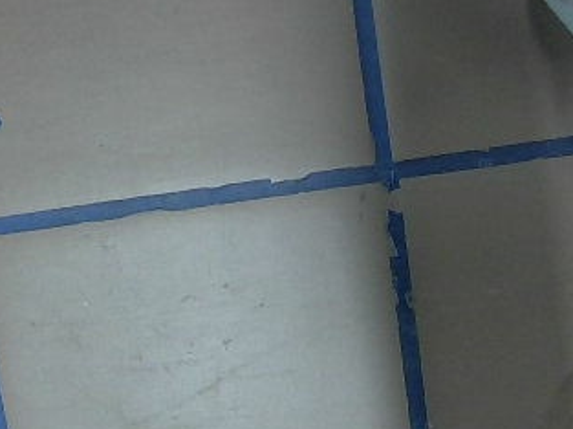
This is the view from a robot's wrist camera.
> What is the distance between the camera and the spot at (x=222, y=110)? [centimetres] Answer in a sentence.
Seen from the camera, the spot at (x=222, y=110) lies at a depth of 45.1 cm.
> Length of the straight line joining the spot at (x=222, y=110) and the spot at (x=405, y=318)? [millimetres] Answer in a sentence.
The Euclidean distance from the spot at (x=222, y=110) to the spot at (x=405, y=318) measures 151 mm.
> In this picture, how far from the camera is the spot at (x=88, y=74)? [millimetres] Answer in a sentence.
Along the camera's viewing axis, the spot at (x=88, y=74) is 452 mm out.
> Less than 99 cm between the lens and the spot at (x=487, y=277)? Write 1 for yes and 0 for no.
1
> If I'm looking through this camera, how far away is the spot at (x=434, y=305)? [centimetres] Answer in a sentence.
Looking through the camera, the spot at (x=434, y=305) is about 46.4 cm away.
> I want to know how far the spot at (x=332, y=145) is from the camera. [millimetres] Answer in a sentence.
The range from the camera to the spot at (x=332, y=145) is 452 mm.
